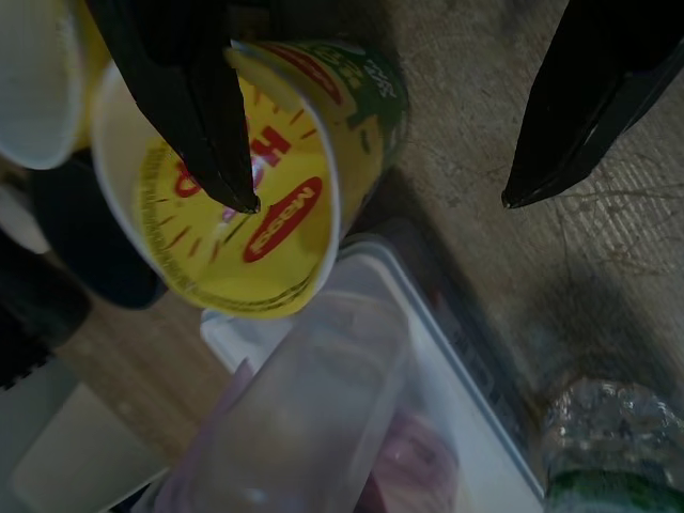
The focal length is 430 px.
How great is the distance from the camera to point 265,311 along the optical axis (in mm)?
149

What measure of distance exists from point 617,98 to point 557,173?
21mm

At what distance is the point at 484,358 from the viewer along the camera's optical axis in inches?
9.65

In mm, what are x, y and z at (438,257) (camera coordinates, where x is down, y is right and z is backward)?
(-3, 51, -229)

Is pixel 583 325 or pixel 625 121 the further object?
pixel 583 325

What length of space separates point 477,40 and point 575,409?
0.641 feet

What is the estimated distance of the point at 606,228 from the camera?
0.186 meters

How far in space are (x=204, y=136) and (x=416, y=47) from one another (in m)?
0.141

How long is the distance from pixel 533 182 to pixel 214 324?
257 millimetres

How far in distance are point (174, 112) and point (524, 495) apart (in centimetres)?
27.4

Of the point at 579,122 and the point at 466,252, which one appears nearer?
the point at 579,122

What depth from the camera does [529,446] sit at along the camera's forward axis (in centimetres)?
24.7

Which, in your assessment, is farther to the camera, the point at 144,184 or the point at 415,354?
the point at 415,354

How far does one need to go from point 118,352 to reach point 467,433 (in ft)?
1.268

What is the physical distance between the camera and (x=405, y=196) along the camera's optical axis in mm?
221

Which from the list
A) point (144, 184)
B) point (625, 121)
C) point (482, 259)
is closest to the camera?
point (625, 121)

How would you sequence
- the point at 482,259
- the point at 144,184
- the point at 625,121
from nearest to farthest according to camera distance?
the point at 625,121 < the point at 144,184 < the point at 482,259

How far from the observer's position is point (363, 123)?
0.154m

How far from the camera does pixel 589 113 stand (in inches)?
2.83

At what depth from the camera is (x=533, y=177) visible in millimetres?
95

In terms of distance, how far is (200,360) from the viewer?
0.409 metres

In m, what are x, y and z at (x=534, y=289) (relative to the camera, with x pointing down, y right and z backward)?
(0.013, 0.097, -0.215)

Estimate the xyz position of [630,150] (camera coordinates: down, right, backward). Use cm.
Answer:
(-4.5, 11.5, -16.9)
